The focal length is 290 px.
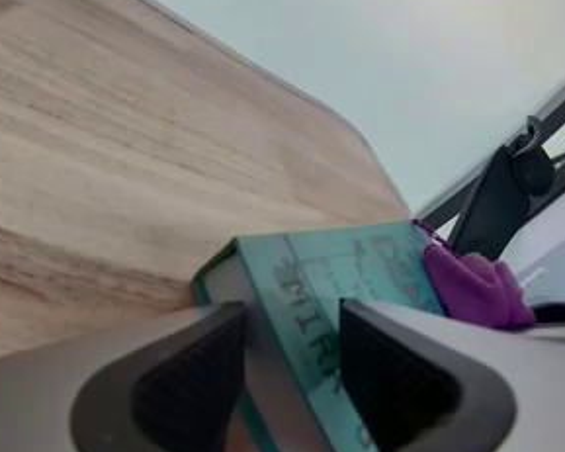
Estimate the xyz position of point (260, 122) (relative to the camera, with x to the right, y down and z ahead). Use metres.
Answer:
(-0.021, -0.098, 0.269)

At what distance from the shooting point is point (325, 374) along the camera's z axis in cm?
11.7

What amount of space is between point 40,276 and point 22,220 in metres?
0.02

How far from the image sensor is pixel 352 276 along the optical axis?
151 mm

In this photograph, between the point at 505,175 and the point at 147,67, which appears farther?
the point at 505,175

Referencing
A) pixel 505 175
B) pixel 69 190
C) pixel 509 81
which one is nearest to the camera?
pixel 69 190

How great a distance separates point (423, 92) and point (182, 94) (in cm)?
87.8

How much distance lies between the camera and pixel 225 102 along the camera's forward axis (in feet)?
0.79

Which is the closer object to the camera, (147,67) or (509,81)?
(147,67)

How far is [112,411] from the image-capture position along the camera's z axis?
1.89 inches

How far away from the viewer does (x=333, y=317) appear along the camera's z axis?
4.83 inches

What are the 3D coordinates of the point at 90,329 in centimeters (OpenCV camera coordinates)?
(-6.6, 3.9, 9.4)

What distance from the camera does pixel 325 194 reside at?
27.7cm

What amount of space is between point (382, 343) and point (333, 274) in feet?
0.20

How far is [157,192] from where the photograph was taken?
145 mm

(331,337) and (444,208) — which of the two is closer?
(331,337)

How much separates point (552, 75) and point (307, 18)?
100.7 cm

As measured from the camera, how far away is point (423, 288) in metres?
0.20

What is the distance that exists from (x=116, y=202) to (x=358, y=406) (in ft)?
0.43

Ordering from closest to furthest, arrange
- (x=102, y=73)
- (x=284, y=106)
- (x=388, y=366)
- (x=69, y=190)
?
(x=388, y=366), (x=69, y=190), (x=102, y=73), (x=284, y=106)

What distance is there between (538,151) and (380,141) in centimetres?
50.3

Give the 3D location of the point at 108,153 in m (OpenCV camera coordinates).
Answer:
(-0.088, -0.033, 0.133)

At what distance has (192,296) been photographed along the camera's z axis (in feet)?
0.43
